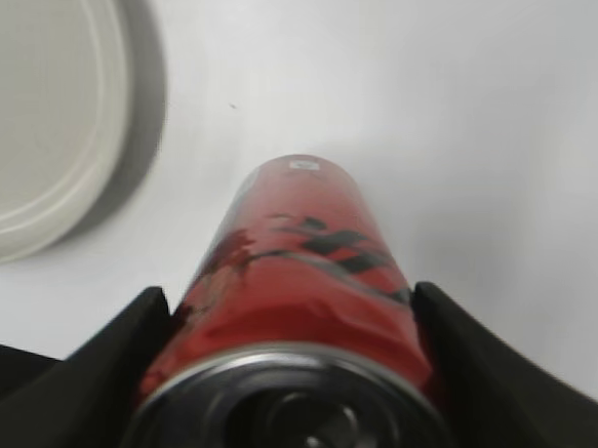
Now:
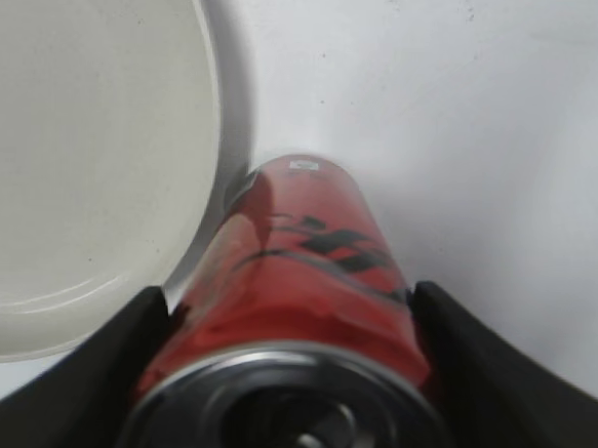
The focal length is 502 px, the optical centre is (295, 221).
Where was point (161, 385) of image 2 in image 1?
on the gripper
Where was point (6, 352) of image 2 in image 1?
[4, 263]
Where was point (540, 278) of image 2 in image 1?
[424, 168]
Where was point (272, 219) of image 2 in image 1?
moved
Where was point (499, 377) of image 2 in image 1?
on the gripper
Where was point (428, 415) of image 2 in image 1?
on the gripper
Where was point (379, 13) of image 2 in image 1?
out of view
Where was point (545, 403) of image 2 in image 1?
on the gripper
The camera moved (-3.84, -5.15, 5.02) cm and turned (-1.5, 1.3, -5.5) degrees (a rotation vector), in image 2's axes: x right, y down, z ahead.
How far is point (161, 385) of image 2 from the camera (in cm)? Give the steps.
Match in image 1: it moves with the camera, so can't triangulate
Depth by eye ≈ 7.4 cm
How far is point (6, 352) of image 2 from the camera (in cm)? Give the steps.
Match in image 1: (4, 263)
Lens distortion: small
With the camera's turn undone = (4, 263) rotated by (1.5, -1.3, 5.5) degrees = (-13, 221)
Shift in y = 221 - 352 = -131 px
Pixels from centre = 221 - 221 = 0 px
Depth = (focal length × move down - pixels from centre × move ahead) / shift = (502 × (-5.15) - 0 × 5.02) / (-131) = (-2585.3 - 0) / (-131) = -2585.3 / (-131) = 19.7 cm
